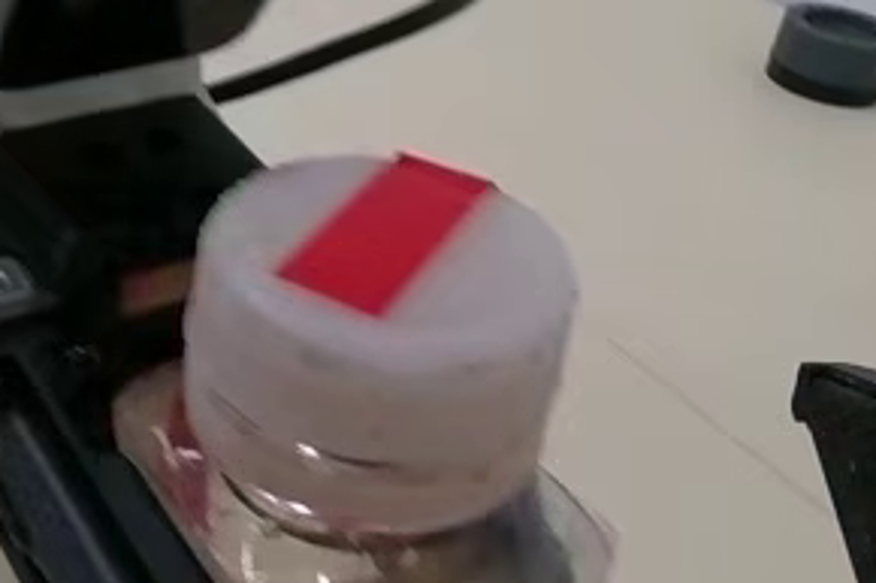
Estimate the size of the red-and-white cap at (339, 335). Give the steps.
True size ≈ 3.8 cm
Endpoints: (188, 308), (560, 375)
Size in the image = √((560 - 188)² + (375 - 308)²) = 378 px
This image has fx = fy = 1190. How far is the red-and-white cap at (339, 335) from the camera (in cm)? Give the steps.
Distance from the camera = focal length × true size / size in the image = 1190 × 3.8 / 378 = 12.0 cm
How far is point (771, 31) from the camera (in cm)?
73.4
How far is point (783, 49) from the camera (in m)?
0.660
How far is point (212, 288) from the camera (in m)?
0.119
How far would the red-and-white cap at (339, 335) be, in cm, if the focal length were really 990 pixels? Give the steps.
Distance from the camera = focal length × true size / size in the image = 990 × 3.8 / 378 = 10.0 cm
